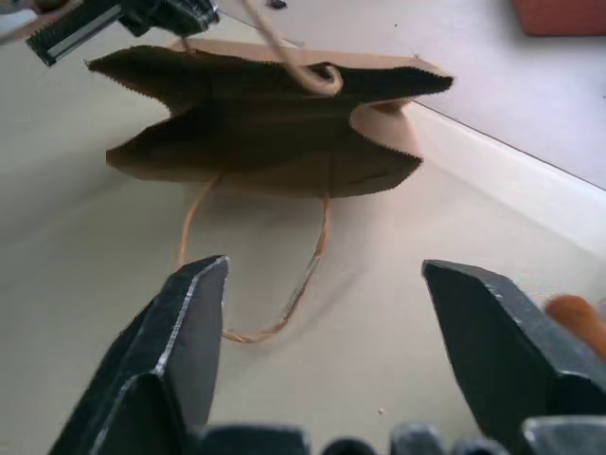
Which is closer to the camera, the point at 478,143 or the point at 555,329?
the point at 555,329

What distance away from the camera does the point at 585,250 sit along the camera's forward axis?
0.678ft

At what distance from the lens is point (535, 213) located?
22.6 centimetres

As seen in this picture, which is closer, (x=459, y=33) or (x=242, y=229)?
(x=242, y=229)

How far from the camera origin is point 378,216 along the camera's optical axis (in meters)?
0.233

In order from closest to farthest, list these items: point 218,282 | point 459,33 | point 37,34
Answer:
point 218,282 → point 37,34 → point 459,33

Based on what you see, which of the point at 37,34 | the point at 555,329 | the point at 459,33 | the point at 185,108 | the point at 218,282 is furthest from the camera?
the point at 459,33

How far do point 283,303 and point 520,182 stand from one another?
0.567 feet

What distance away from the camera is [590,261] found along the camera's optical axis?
0.203 metres

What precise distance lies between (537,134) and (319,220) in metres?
0.185

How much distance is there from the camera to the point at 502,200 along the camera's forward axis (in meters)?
0.234

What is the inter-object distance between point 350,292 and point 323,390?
54mm

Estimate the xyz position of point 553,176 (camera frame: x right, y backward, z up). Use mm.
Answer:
(169, -245, 33)

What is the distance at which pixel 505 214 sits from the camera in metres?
0.227

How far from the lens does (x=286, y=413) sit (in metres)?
0.173

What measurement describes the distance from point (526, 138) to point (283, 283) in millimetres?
214

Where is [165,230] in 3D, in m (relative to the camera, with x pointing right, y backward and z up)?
(-0.089, -0.250, -0.003)

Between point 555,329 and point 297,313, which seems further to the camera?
point 297,313

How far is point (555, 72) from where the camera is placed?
0.326 metres

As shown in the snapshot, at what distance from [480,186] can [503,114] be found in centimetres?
9.6

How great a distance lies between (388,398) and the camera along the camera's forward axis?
0.566 ft

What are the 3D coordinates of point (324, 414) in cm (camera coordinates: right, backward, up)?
(1.2, -17.1, -8.7)

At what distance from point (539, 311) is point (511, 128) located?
266mm
